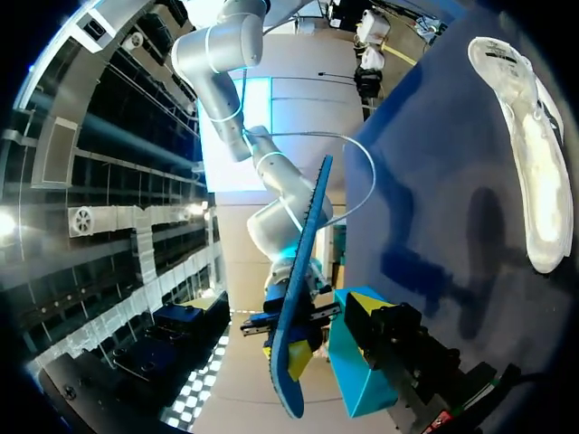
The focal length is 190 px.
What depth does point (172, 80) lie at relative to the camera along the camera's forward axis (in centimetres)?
350.4

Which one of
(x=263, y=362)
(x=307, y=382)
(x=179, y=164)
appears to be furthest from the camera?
(x=179, y=164)

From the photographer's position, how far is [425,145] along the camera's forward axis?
0.332 m

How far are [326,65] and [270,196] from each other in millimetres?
1878

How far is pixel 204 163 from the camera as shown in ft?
5.241

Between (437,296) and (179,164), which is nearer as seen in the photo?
(437,296)

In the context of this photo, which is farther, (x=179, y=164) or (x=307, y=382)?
(x=179, y=164)

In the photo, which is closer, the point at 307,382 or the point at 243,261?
the point at 307,382

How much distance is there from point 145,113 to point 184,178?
7.709ft

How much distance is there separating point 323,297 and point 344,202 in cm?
134.8

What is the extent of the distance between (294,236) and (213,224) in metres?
6.040

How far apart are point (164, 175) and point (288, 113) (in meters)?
3.889

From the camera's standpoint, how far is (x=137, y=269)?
3.314 m

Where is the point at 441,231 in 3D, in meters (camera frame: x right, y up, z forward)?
(0.318, -0.022, 0.304)

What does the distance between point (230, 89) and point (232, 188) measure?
1441mm

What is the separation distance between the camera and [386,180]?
1.774 ft

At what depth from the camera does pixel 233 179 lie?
5.581 ft

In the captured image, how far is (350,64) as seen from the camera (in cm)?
179.5

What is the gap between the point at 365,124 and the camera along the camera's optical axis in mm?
652

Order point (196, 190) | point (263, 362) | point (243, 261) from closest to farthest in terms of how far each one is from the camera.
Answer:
point (263, 362) < point (243, 261) < point (196, 190)

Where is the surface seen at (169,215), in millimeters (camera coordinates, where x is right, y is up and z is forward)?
(-3147, 155, 4411)

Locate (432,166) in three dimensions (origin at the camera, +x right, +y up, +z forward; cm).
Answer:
(31.9, 12.0, 32.0)

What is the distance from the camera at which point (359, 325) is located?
0.088 meters
